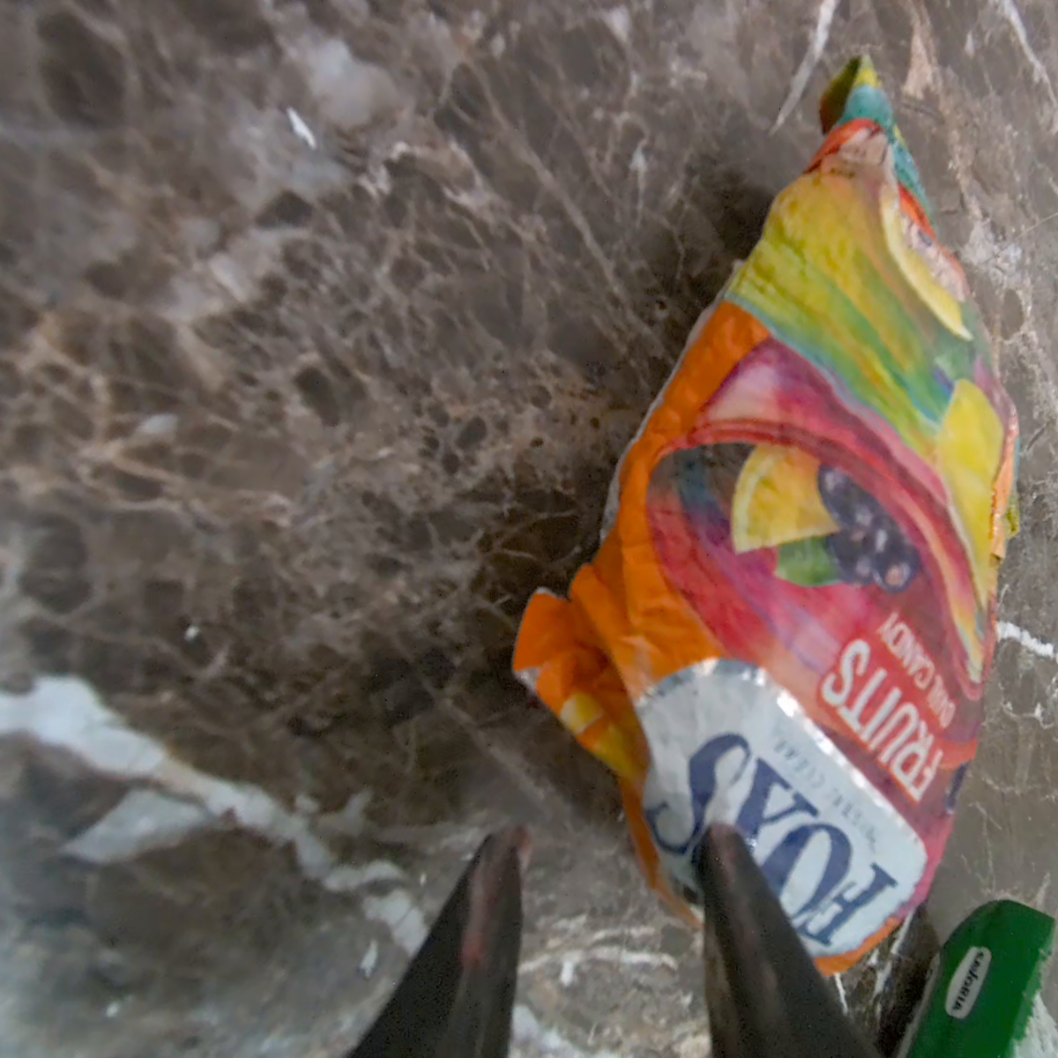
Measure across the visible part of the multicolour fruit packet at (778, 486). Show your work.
Actual span: about 7.0 cm
Opposite edges: (650, 412), (994, 612)
Apparent span = sqrt((994 - 650)^2 + (612 - 412)^2) = 398 px
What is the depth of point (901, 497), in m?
0.094
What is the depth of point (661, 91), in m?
0.111
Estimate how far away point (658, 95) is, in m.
0.110
